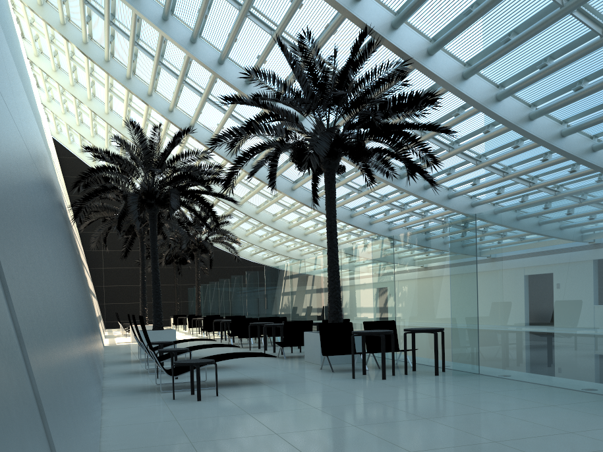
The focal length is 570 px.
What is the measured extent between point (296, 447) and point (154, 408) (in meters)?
2.80

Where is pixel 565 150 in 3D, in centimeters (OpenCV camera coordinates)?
(617, -172, 1405)

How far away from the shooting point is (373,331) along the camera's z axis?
369 inches

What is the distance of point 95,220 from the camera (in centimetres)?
2229

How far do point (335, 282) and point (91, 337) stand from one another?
504 centimetres

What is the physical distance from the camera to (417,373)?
967 cm

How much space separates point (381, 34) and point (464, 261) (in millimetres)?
5699

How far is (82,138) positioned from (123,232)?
1928 cm

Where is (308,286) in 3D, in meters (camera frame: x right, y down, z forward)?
(0.22, 1.81, 17.25)

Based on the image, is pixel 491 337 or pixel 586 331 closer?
pixel 586 331

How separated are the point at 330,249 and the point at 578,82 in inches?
243

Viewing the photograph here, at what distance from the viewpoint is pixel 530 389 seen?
7.55 meters

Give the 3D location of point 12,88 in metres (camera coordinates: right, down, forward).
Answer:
(-3.60, -1.68, 7.48)

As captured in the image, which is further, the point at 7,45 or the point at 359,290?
the point at 359,290

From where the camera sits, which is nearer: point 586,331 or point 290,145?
point 586,331

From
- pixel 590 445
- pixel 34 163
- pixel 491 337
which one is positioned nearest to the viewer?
pixel 590 445

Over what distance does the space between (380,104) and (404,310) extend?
433cm

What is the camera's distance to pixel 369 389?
8.00 meters

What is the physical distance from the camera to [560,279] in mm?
7780

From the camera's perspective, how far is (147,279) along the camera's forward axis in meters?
40.4

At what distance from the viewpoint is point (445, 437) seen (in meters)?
4.98

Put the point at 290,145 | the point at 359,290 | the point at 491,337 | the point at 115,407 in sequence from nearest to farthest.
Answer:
the point at 115,407, the point at 491,337, the point at 290,145, the point at 359,290

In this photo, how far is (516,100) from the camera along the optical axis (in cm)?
1376
